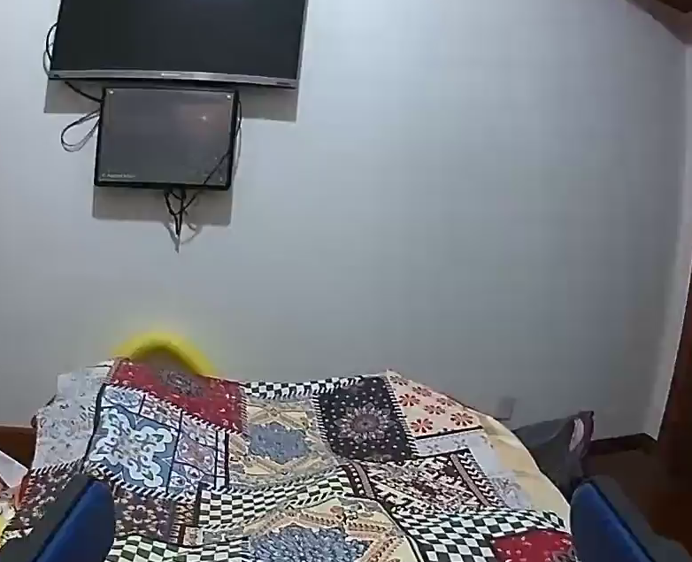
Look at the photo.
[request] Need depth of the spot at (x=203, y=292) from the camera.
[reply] 5.3 feet
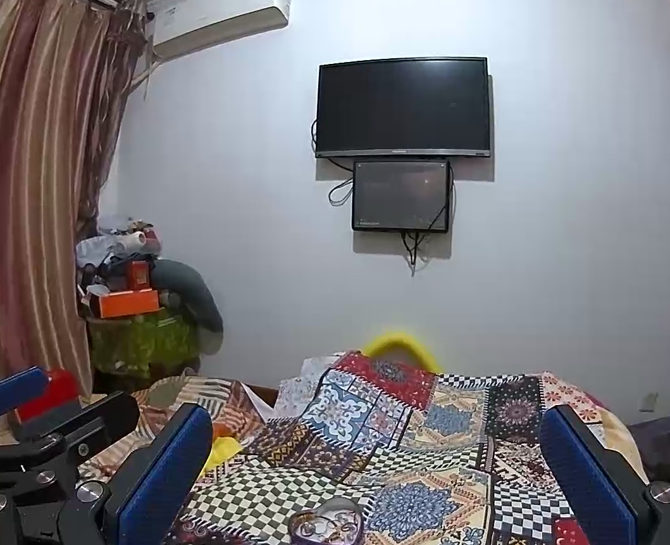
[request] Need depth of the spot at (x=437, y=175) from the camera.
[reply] 4.8 feet
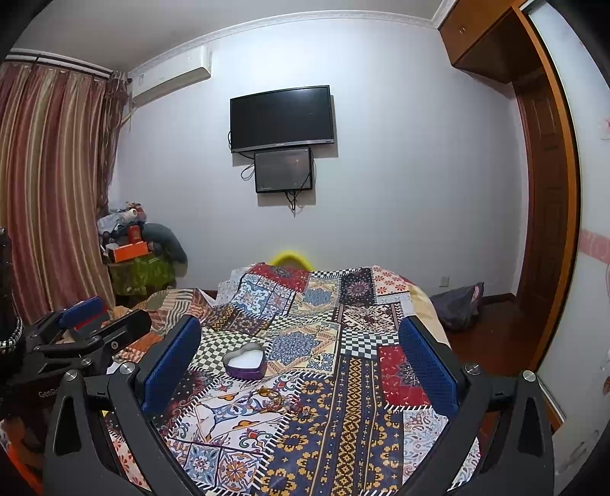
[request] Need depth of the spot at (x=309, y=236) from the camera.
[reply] 5.5 feet
